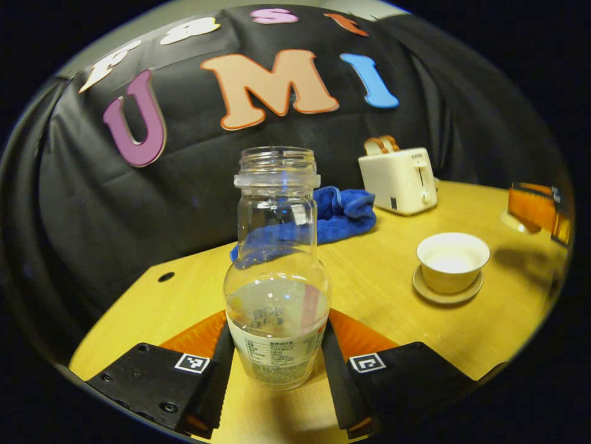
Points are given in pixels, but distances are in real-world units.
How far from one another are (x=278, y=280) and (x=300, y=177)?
2.02 inches

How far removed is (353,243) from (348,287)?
12.6 centimetres

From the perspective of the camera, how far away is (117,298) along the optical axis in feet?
1.50

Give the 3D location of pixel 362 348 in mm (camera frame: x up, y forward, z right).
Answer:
(-71, 76, 36)

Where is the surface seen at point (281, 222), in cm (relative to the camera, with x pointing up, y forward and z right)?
(0.0, 8.1, -0.6)

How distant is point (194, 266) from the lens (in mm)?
434

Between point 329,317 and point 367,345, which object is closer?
point 367,345

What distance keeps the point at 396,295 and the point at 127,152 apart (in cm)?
68.7

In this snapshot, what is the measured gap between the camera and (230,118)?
418mm

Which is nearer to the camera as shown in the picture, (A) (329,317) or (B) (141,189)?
(A) (329,317)

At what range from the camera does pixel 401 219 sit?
0.39m

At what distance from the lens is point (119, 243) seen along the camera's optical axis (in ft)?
1.44

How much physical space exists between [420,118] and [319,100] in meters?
0.41

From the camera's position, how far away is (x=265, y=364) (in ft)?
0.26

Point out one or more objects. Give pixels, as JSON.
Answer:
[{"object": "water bottle", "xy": [277, 271]}, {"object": "teacup", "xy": [450, 261]}]

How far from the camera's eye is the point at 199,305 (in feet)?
0.85

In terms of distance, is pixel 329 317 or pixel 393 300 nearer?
pixel 329 317

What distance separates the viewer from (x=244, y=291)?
0.08 metres
